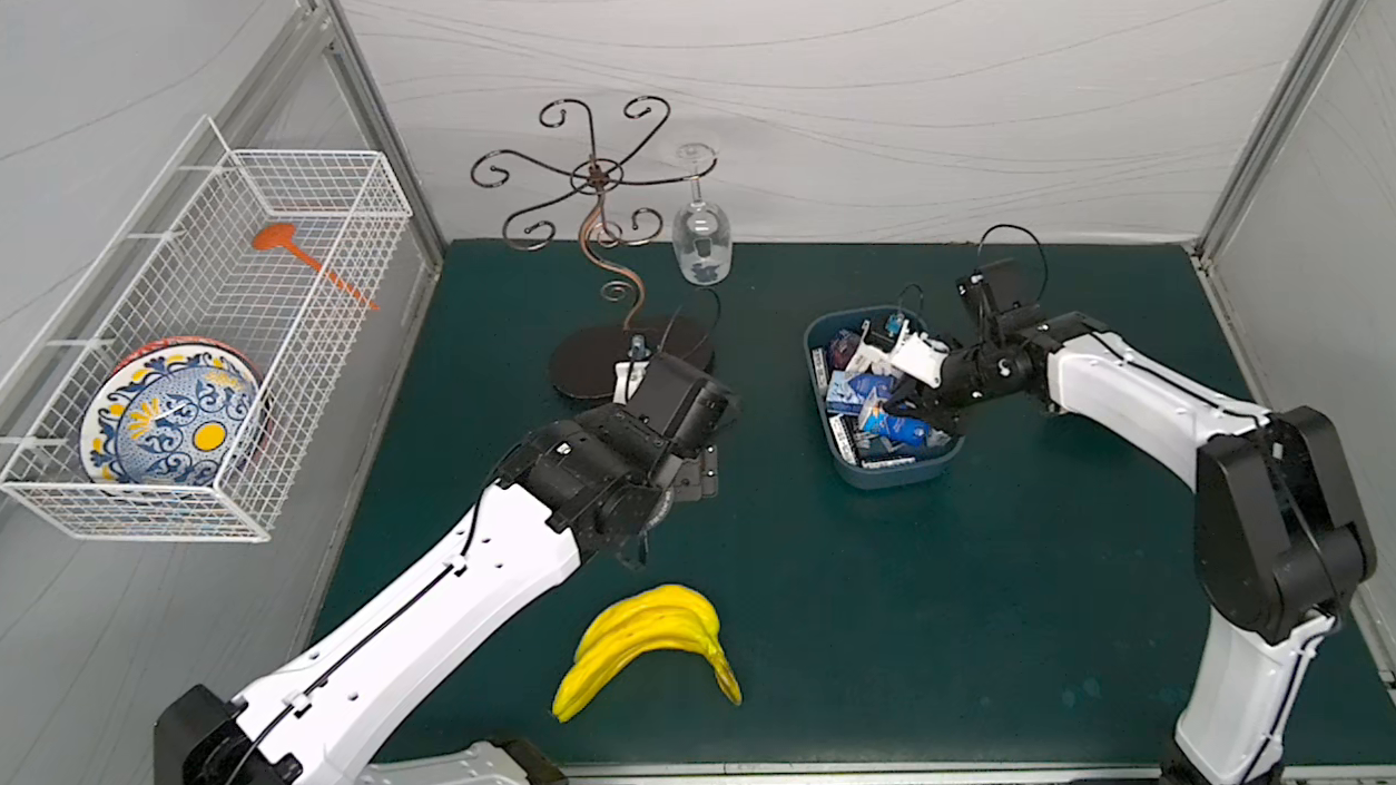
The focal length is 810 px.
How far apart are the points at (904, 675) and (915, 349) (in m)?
0.34
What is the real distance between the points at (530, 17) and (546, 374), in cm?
44.8
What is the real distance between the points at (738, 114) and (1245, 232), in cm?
76.6
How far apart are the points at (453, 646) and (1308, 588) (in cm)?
51.7
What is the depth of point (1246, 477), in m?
0.51
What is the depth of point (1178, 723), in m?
0.67
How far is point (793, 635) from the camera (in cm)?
85.9
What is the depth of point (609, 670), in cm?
82.2
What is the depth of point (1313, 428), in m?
0.53
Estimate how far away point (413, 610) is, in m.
0.45
